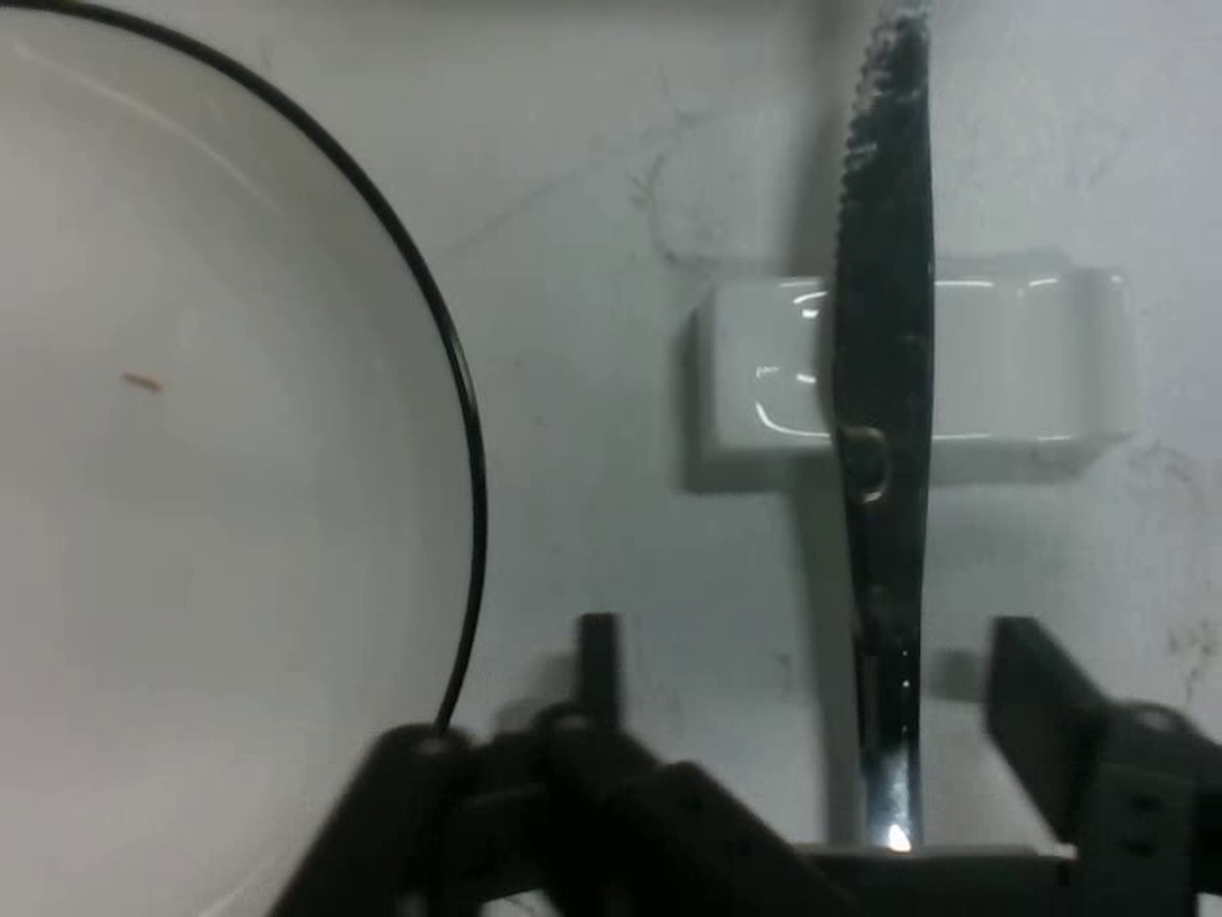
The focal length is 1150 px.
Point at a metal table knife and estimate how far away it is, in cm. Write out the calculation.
Pixel: (884, 258)
Edges: (835, 426), (930, 426)
Span in the image = 930 − 835 = 95 px
True span ≈ 1.6 cm
Distance = focal length × true span / span in the image = 1150 × 1.6 / 95 = 19.4 cm
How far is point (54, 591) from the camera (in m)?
0.209
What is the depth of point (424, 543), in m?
0.206
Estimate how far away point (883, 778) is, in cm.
19.9
